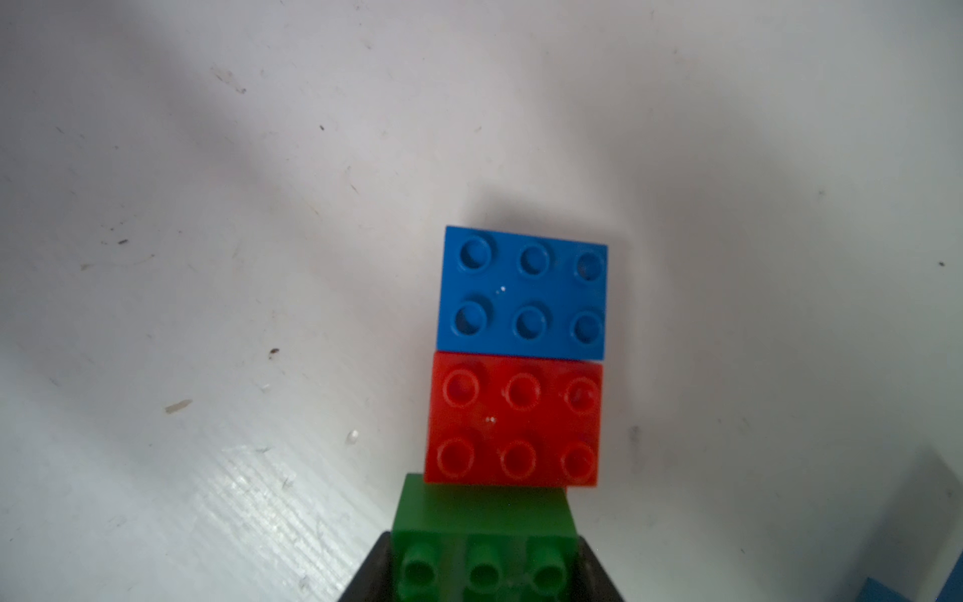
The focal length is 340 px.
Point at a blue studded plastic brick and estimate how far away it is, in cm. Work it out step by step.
Position in the image: (523, 287)
Edges: (441, 288), (605, 300)
Apparent size = √((605 - 441)² + (300 - 288)²) = 164 px
True size ≈ 4.1 cm
Depth = focal length × true size / apparent size = 340 × 4.1 / 164 = 8.5 cm
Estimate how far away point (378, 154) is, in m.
0.110
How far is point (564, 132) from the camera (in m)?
0.119
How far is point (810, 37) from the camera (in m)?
0.131
